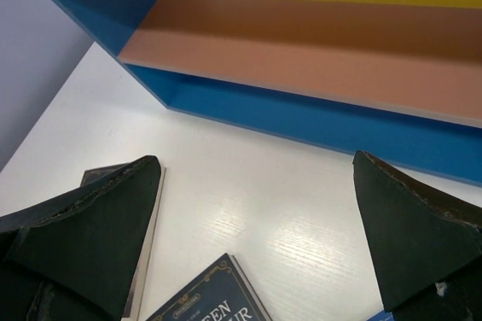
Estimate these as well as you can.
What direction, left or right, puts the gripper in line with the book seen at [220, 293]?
left

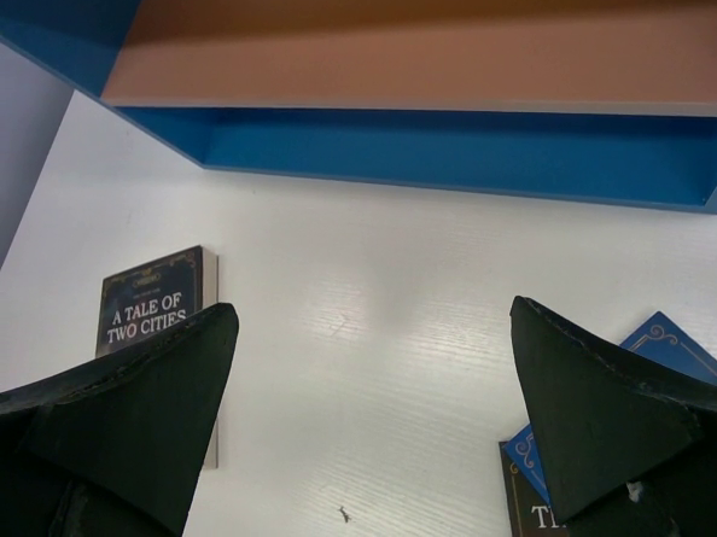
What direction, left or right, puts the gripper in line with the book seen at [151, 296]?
left

